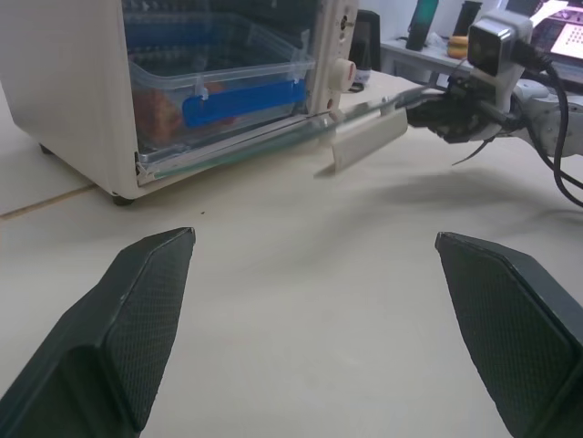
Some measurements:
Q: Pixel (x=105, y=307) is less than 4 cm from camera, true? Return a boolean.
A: false
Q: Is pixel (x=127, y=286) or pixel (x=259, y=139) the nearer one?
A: pixel (x=127, y=286)
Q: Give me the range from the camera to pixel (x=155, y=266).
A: approximately 7.4 cm
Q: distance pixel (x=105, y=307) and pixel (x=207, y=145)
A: approximately 24.5 cm
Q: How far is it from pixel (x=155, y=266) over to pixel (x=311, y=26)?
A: approximately 35.7 cm
